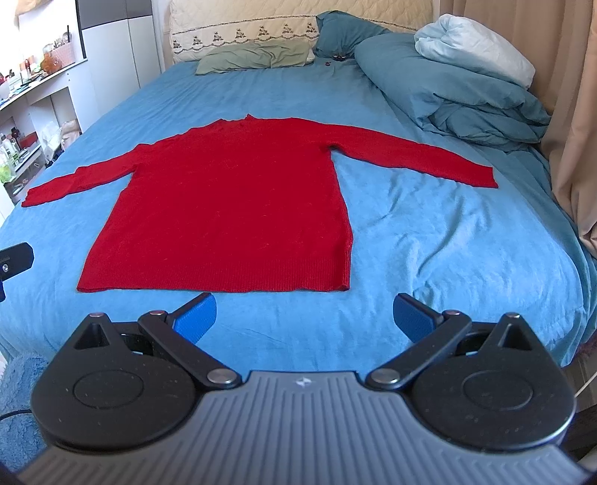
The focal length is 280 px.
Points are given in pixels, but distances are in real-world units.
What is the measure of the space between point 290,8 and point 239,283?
5.728 feet

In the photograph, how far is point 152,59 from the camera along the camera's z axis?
1370mm

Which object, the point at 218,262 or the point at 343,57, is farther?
the point at 343,57

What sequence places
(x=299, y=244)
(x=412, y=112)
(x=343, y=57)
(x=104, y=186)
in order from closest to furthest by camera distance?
(x=299, y=244) → (x=104, y=186) → (x=412, y=112) → (x=343, y=57)

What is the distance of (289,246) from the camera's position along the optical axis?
1.292 ft

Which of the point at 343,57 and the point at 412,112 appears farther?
the point at 343,57

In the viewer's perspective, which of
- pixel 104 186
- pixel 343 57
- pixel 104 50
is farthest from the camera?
pixel 343 57

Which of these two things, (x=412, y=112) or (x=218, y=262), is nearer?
(x=218, y=262)

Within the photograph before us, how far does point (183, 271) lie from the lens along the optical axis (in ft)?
1.174

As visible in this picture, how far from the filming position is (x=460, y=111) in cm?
59.4

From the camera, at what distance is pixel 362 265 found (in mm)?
370

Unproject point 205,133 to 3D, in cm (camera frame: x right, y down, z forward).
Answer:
(-27.0, -27.8, 68.5)

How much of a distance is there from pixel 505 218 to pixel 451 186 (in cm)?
13.3

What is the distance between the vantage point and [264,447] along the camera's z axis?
3.9cm

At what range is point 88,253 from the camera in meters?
0.377

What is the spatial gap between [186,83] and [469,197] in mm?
1361

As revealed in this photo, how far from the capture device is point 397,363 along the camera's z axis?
0.063 meters

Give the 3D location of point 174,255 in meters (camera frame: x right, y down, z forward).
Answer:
(-0.193, 0.029, 0.378)

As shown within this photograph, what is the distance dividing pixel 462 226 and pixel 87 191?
808mm

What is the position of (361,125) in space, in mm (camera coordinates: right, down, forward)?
(156, -305, 712)

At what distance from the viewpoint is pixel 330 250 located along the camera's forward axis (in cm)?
38.6

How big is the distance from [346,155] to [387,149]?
0.332 ft

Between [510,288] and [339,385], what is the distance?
0.406 m
